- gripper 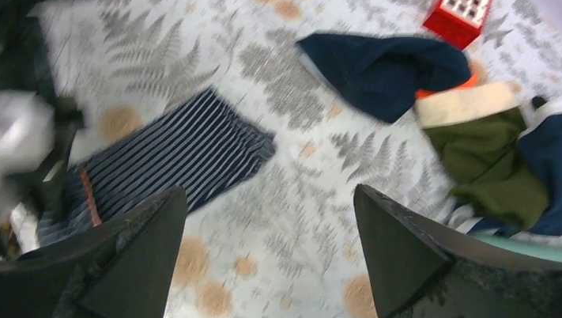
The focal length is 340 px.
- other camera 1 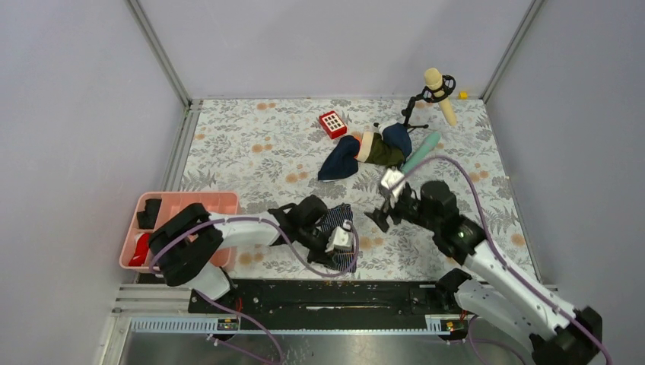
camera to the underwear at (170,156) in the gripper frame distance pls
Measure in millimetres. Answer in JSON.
{"answer_mm": 328}
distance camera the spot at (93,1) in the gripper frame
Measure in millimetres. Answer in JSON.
{"answer_mm": 365}
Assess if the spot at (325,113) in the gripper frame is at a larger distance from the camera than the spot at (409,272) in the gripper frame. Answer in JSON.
{"answer": true}
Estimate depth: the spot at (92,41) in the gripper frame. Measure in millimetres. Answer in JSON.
{"answer_mm": 350}
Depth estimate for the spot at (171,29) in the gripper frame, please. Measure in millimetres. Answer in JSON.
{"answer_mm": 373}
